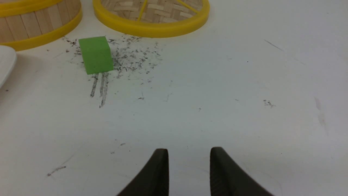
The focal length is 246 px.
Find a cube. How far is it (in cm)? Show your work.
Pixel: (95, 54)
Opposite edges: (92, 37), (100, 72)
Size in pixels = √((100 − 92)² + (72 − 37)²) = 36 px
Actual size ≈ 4.7 cm
Depth = focal length × actual size ÷ size in pixels = 246 × 4.7 ÷ 36 = 32.1 cm
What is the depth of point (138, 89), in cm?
31.7
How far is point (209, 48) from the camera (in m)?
0.404
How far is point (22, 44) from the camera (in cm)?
35.4
